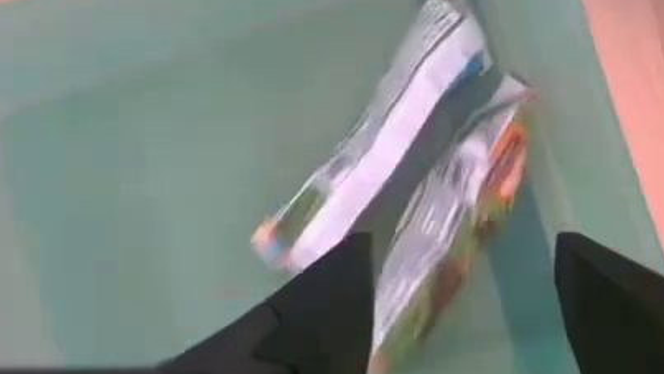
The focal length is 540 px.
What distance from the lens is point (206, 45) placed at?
24.1 centimetres

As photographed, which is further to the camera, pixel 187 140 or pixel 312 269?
pixel 187 140

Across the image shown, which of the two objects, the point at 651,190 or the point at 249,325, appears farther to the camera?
the point at 651,190

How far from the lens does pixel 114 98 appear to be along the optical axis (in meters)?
0.247

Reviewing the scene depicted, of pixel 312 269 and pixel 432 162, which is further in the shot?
pixel 432 162

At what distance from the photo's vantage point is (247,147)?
0.782 feet

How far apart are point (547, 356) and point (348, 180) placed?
114 mm

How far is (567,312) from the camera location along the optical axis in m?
0.094

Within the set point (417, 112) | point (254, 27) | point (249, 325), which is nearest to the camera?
point (249, 325)

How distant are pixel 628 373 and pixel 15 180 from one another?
0.256 metres

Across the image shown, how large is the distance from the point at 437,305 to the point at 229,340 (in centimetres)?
15.0

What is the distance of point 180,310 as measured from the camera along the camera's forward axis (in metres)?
0.242

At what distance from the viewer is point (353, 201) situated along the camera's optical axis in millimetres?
208

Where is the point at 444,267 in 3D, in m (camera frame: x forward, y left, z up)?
(0.199, -0.043, -0.031)

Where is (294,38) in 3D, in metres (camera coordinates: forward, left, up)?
(0.235, 0.016, 0.064)

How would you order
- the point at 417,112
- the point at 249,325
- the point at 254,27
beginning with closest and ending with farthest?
the point at 249,325 → the point at 417,112 → the point at 254,27

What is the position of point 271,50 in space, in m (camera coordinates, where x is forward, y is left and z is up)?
(0.237, 0.026, 0.060)

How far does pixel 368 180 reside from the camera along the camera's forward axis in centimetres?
20.6

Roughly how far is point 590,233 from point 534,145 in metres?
0.045

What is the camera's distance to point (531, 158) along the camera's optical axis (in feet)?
0.722

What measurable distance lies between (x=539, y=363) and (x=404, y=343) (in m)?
0.062

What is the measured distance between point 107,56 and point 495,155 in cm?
17.3

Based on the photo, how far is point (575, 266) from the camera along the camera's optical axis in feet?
0.290
